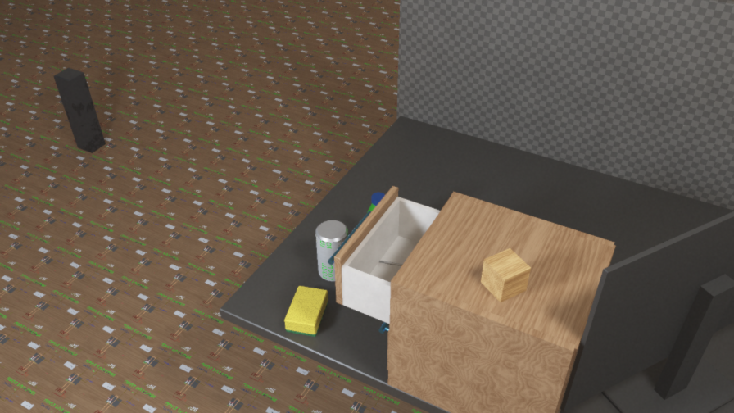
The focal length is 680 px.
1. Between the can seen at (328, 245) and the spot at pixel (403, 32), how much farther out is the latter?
41cm.
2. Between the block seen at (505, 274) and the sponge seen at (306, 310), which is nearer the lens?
The block.
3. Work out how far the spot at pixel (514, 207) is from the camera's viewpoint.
163cm.
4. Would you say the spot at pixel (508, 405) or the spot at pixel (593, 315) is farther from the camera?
The spot at pixel (508, 405).
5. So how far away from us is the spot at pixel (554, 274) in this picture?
108cm.
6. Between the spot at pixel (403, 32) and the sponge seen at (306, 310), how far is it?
83cm.
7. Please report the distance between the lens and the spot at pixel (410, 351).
115cm.
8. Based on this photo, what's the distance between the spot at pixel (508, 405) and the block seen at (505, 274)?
24cm.
